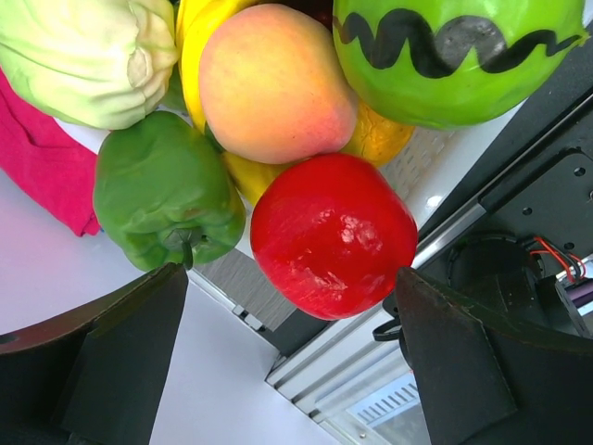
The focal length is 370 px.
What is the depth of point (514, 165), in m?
0.27
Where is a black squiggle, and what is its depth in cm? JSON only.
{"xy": [454, 56], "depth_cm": 10.5}
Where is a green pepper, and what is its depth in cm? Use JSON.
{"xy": [162, 190], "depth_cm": 16.9}
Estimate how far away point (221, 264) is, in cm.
40.9
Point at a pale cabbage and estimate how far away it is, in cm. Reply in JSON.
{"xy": [88, 56], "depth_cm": 15.9}
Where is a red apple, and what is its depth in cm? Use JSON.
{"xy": [334, 236], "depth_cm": 15.1}
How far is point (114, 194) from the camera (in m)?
0.17
